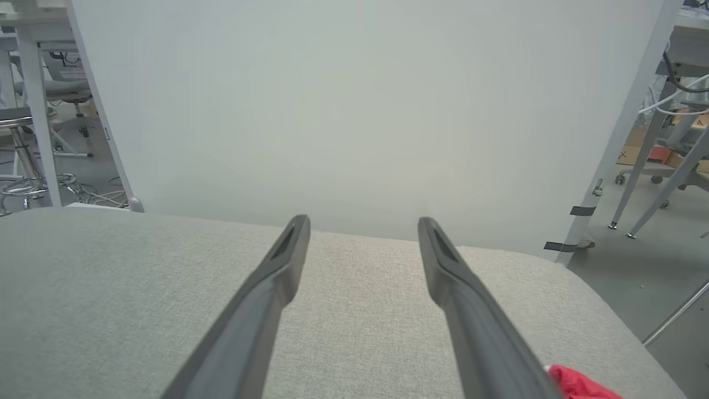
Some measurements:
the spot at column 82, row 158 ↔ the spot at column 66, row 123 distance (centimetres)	53.3
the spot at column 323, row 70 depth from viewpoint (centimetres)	54.8
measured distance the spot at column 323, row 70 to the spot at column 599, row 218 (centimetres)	180.9
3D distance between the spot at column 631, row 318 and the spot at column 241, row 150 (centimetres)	137.0
